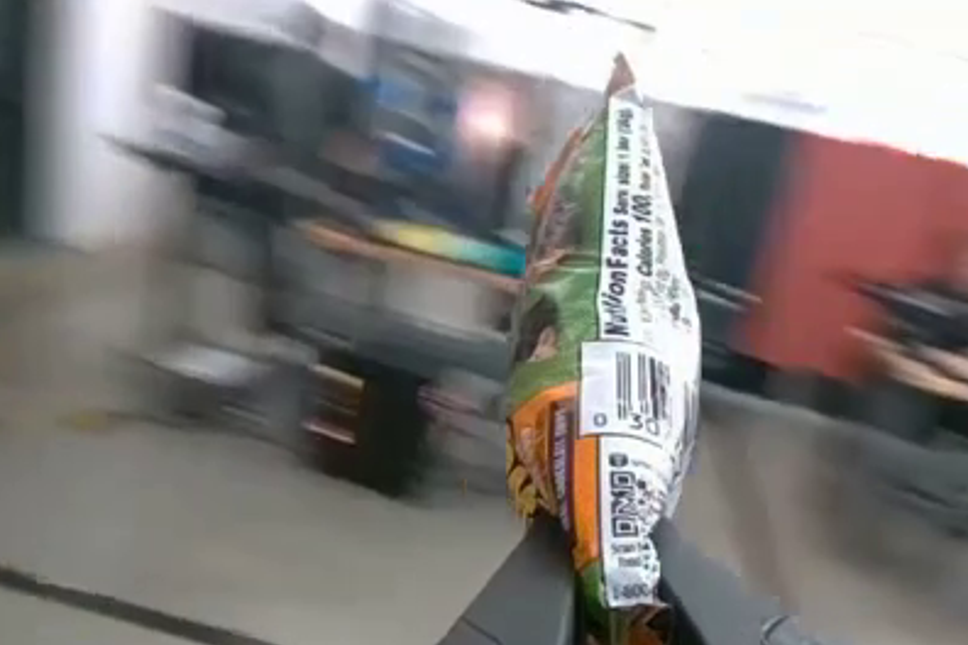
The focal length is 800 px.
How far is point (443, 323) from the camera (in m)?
2.977
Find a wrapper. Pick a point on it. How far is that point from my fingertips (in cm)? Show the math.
Where the fingertips would meet: at (597, 547), depth ≈ 10.9 cm
Wrapper: at (607, 335), depth ≈ 10.3 cm
Forward = object depth - fingertip depth = 10.3 - 10.9 = -0.6 cm
Right of the fingertips ≈ 0.1 cm
Down from the fingertips ≈ -2.8 cm
Distance = √(forward² + right² + down²) = √((-0.6)² + 0.1² + (-2.8)²) = 2.9 cm
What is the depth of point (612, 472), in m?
0.094
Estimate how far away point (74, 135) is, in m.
4.219
